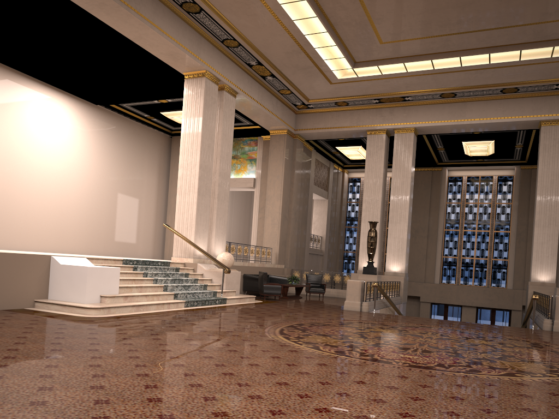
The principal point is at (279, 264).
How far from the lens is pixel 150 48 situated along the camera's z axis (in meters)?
12.2

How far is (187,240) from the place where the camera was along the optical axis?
41.8ft

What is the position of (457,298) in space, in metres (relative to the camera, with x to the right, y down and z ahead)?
(8.35, 1.60, 22.61)

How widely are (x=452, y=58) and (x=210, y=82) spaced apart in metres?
6.95

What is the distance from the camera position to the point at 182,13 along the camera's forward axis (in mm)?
12077

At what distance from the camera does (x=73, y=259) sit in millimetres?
9263

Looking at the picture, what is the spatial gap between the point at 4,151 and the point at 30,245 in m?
2.91

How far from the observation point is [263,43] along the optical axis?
44.8ft

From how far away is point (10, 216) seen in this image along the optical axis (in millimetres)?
14435

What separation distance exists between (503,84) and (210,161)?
9601mm

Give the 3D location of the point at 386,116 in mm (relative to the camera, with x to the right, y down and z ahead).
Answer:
(3935, -5439, 17641)

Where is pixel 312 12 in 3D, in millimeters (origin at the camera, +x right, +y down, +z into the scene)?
(809, -6189, 11785)

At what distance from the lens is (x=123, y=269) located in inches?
428

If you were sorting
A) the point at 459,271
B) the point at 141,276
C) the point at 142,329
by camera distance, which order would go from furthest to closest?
the point at 459,271
the point at 141,276
the point at 142,329

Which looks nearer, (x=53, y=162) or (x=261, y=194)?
(x=53, y=162)

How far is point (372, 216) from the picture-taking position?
17.9 meters

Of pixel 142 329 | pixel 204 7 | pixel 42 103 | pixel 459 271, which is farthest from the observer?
pixel 459 271

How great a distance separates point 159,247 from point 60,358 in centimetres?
1652

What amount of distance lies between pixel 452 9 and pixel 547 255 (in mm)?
8427

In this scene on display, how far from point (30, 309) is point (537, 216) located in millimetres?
14898

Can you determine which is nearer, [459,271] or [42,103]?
[42,103]

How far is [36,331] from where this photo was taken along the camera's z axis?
6217 mm
